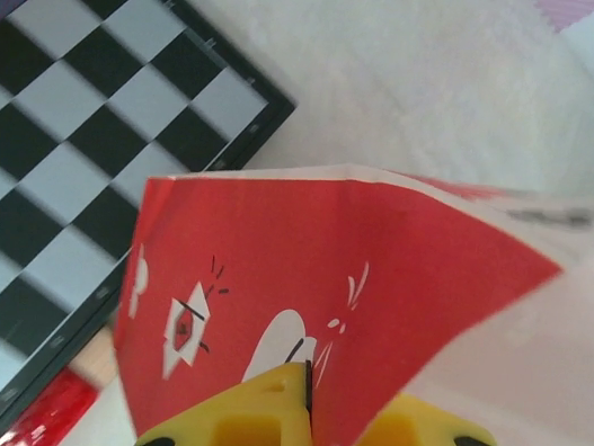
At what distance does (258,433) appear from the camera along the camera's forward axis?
0.073 metres

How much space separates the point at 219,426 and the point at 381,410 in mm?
26

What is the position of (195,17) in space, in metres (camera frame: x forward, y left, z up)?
(0.330, 0.075, 0.153)

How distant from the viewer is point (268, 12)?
39.3cm

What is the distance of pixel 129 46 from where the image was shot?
315 millimetres

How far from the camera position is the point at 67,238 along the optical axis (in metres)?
0.293

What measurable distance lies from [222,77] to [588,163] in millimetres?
428

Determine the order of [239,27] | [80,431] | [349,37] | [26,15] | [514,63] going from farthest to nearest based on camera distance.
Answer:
[514,63] > [349,37] > [239,27] > [80,431] > [26,15]

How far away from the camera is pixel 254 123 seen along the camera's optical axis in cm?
33.8

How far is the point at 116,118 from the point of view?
0.309m

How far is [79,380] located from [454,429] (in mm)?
311

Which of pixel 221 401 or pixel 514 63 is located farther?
pixel 514 63

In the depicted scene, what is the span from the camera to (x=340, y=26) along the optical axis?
41.4cm

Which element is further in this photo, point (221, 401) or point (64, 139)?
point (64, 139)

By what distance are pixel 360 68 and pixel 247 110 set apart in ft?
0.459

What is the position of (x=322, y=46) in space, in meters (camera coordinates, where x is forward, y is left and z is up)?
(0.406, -0.024, 0.163)

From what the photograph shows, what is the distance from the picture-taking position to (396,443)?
0.071m

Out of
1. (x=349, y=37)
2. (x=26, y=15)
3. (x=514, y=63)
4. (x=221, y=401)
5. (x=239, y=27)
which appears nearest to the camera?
(x=221, y=401)

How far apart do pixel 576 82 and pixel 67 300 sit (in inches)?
22.09

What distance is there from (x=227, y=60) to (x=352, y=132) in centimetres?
13.3

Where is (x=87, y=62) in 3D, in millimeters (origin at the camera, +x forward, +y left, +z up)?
(306, 144, 110)

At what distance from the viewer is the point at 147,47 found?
1.044 ft

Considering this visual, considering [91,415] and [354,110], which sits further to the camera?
[354,110]
